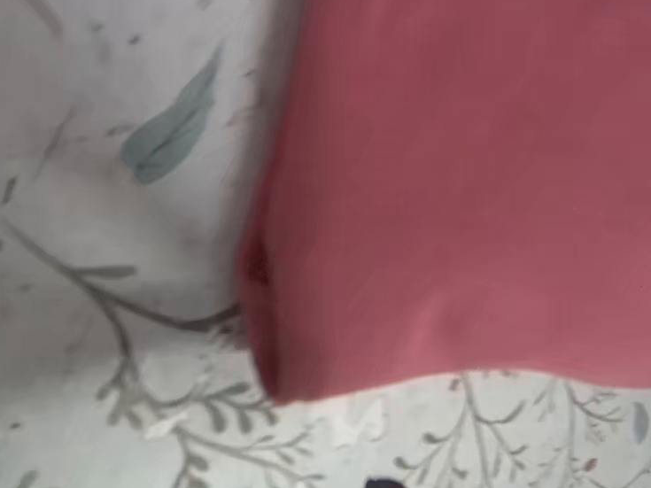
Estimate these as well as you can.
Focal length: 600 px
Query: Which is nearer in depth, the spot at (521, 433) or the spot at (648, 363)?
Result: The spot at (648, 363).
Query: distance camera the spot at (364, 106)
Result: 10.8 cm.
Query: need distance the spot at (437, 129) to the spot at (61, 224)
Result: 6.9 cm.
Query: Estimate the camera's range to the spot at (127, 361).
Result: 10.5 cm.
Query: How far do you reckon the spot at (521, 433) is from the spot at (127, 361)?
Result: 14.9 cm.
